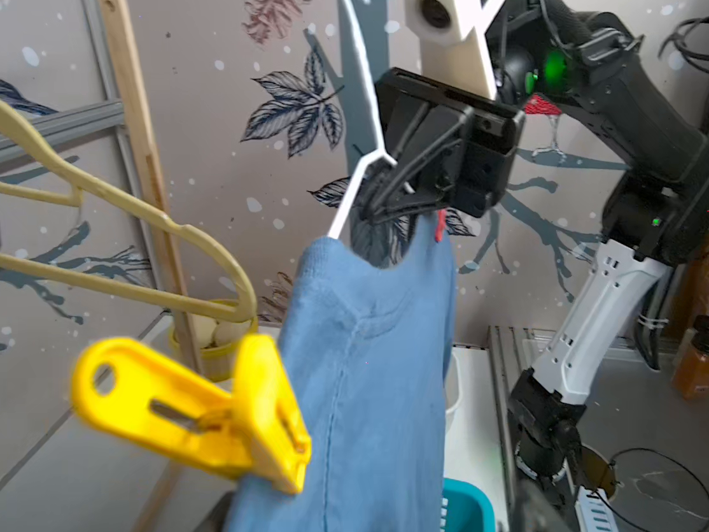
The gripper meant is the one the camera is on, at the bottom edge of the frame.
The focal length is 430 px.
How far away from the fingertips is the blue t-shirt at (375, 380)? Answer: It measures 46 millimetres.
